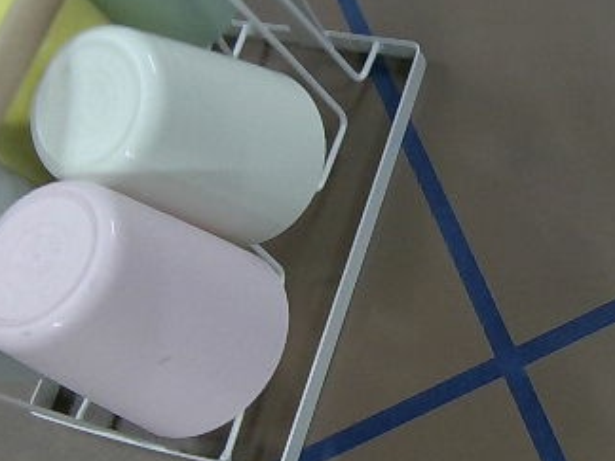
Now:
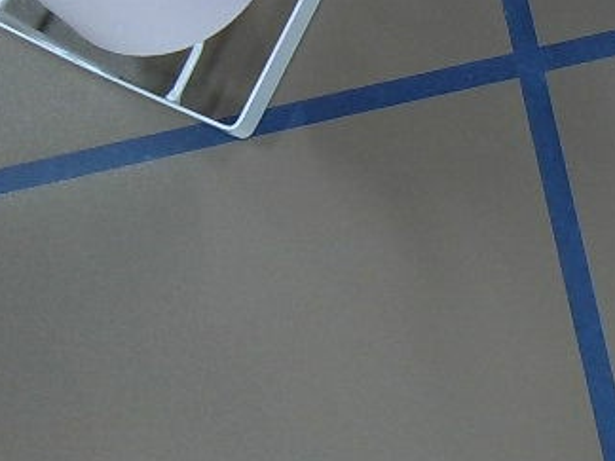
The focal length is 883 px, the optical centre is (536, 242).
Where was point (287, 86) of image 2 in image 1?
[316, 427]
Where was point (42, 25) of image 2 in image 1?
[113, 425]
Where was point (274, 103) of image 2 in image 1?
[307, 443]
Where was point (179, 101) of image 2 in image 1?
[230, 460]
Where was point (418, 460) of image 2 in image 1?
out of view
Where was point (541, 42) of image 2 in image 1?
[517, 343]
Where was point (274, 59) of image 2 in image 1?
[302, 408]
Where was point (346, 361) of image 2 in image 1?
out of view
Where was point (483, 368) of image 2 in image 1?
out of view
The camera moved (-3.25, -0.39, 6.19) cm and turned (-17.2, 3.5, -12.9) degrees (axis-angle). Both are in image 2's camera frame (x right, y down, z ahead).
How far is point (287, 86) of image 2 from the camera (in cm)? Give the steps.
Match in image 1: (316, 427)
Lens distortion: small
With the camera's turn undone = (316, 427) rotated by (17.2, -3.5, 12.9) degrees = (254, 102)
Shift in x = 254 − 287 = -33 px
Pixels from centre = 254 − 536 = -282 px
Depth = (focal length × move right − pixels from centre × move ahead) ÷ shift = (883 × (-3.25) − (-282) × 6.19) ÷ (-33) = (-2869.75 − (-1745.58)) ÷ (-33) = -1124.17 ÷ (-33) = 34.1 cm
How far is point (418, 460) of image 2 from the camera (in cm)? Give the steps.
Match in image 1: out of view, so can't triangulate
Depth ≈ 32.5 cm
